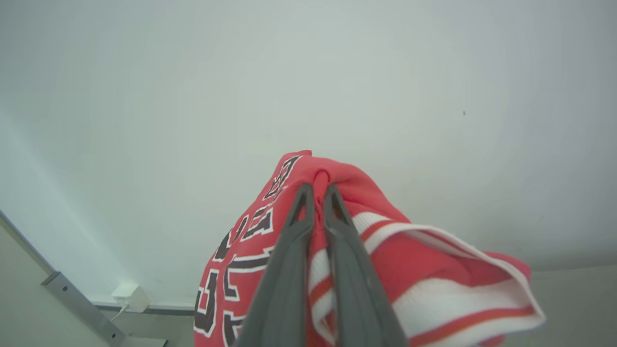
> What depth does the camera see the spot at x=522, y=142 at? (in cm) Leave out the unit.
39.7
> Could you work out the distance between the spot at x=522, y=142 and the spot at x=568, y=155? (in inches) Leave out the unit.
3.7
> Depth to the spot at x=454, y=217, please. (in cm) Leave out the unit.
48.5
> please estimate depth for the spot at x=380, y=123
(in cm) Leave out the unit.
41.7
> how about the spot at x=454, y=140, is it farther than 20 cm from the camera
Yes.
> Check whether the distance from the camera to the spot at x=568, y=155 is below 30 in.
Yes.
